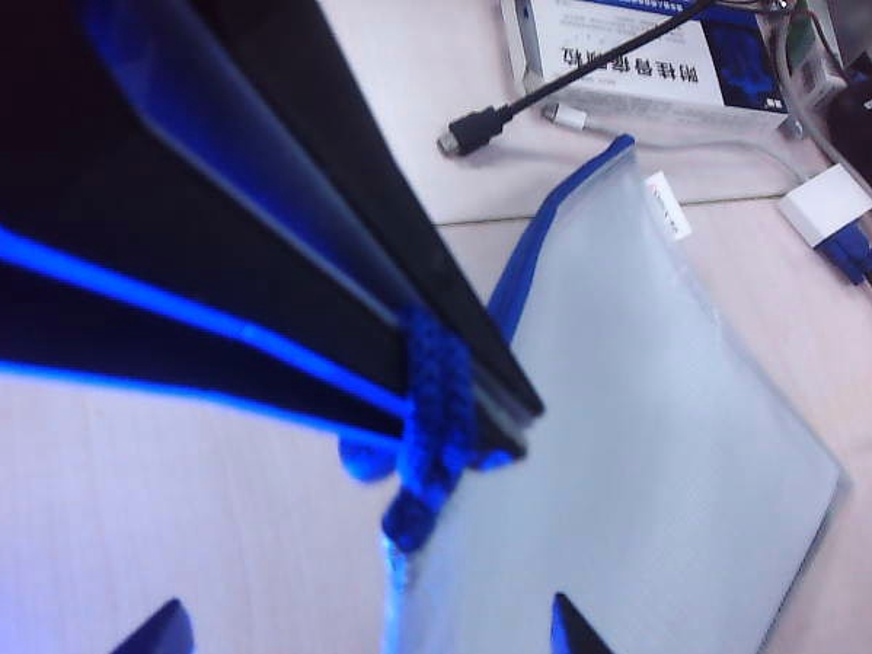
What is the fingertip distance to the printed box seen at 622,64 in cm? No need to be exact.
About 42 centimetres.
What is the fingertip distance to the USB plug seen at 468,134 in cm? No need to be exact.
About 34 centimetres.
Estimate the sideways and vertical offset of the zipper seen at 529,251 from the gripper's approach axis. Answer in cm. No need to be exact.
5 centimetres to the right / 7 centimetres down.
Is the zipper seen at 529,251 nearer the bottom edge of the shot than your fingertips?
No.
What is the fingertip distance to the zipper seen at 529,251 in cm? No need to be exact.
About 30 centimetres.
